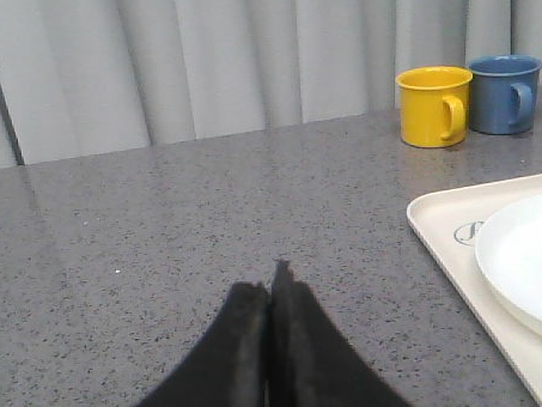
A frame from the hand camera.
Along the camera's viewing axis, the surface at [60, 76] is 67.7 cm out.
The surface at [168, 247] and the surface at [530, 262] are 28.3 cm apart.
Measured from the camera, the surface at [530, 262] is 41.6 cm away.
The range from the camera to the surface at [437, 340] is 36.0 cm.
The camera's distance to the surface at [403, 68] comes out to 73.2 cm.
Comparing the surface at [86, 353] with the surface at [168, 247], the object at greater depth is the surface at [168, 247].
